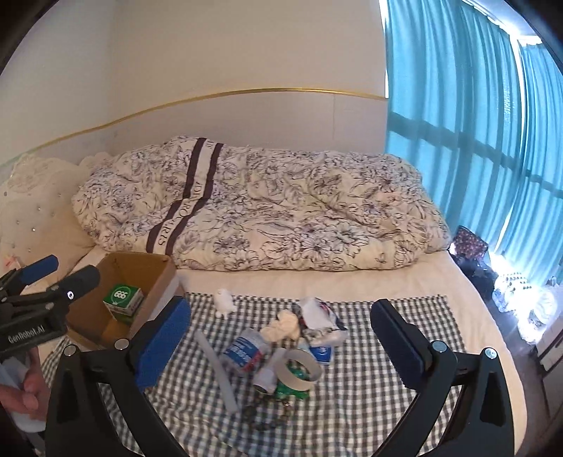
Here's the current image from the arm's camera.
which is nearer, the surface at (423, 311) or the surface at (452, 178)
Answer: the surface at (423, 311)
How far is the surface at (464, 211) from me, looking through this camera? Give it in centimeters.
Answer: roughly 138.1 cm
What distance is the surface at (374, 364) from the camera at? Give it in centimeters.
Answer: roughly 35.3 cm
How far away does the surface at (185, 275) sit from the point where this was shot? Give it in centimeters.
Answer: roughly 62.0 cm
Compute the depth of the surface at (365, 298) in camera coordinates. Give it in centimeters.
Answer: roughly 51.7 cm
